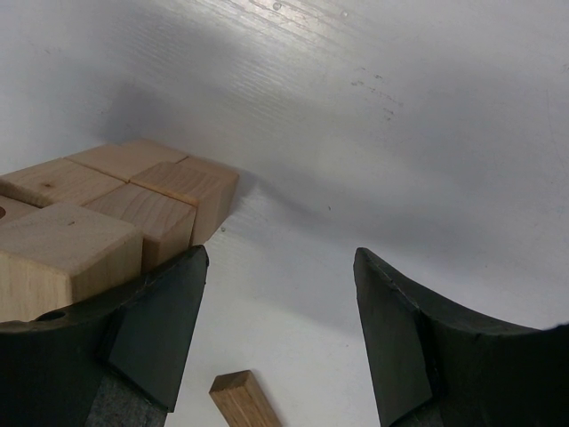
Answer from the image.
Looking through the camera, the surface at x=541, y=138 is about 16 centimetres away.
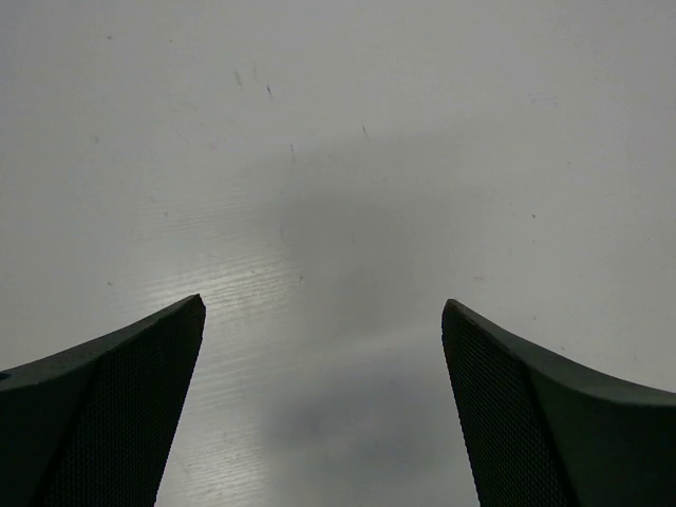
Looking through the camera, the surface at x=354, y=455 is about 30 centimetres away.
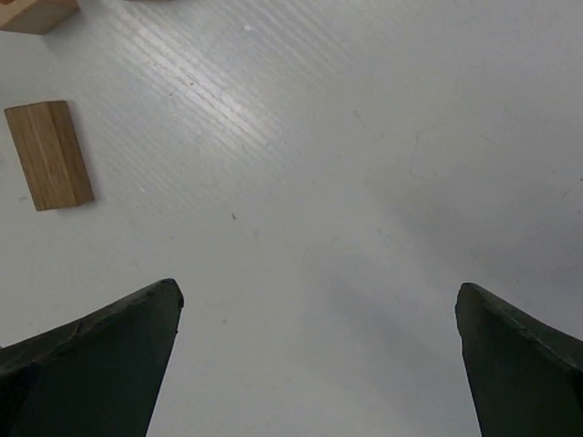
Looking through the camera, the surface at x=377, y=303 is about 27 centimetres away.
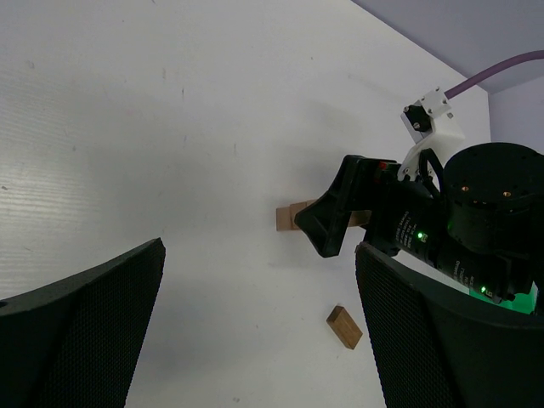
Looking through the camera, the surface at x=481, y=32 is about 66 centimetres away.
